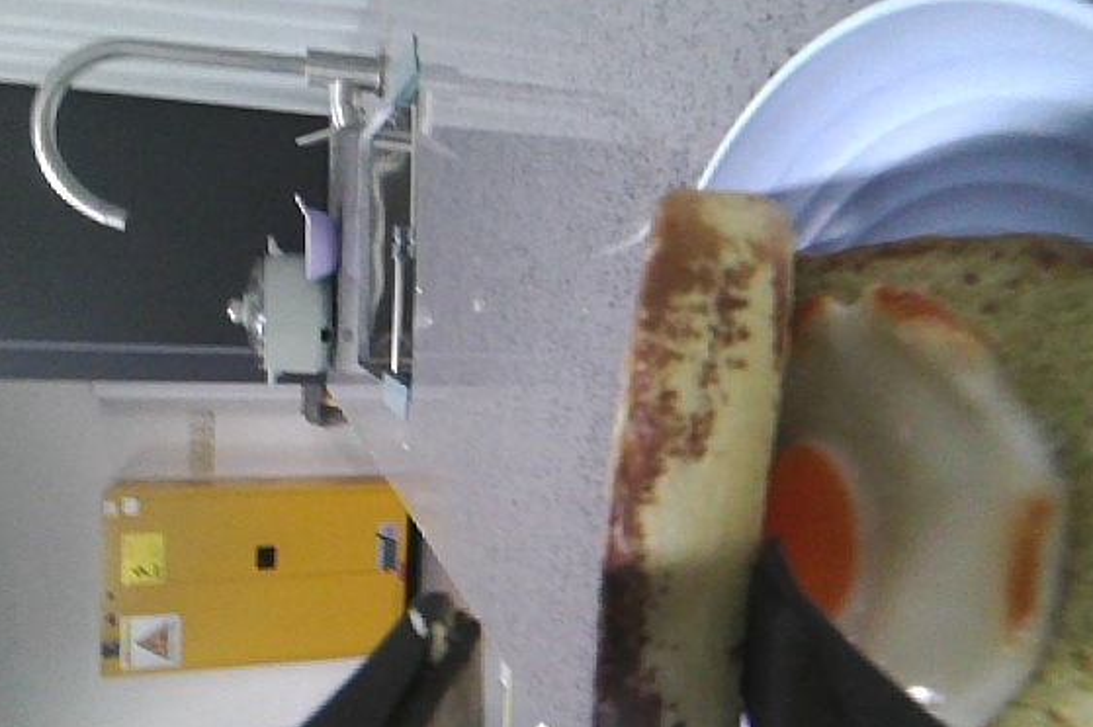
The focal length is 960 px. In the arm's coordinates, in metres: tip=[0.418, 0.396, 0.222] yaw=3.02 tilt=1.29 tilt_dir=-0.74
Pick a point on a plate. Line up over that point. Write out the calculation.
Plate: at (964, 108)
Going straight down, the gripper lands at: (645, 660)
Gap right in the picture ≈ -0.019 m (measured in the arm's xy plane; from this camera angle, the point appears right of the landing spot)
Gap up in the picture ≈ 0.096 m
Picture right, in the arm's axes = (cos(yaw), sin(yaw)) = (cos(3.02), sin(3.02)) = (-0.993, 0.121)
Picture up, in the arm's axes = (-sin(yaw), cos(yaw)) = (-0.121, -0.993)
Move = gap right × picture right + gap up × picture up = -0.019 × (-0.993, 0.121) + 0.096 × (-0.121, -0.993) = (0.007, -0.098) m
Goal = tip + move = (0.418, 0.396) + (0.007, -0.098) = (0.425, 0.298) m
Distance to move = √(0.007² + (-0.098)²) = 0.098 m
Lined up before moving (within 0.02 m)? 0.098 ≥ 0.02, so no
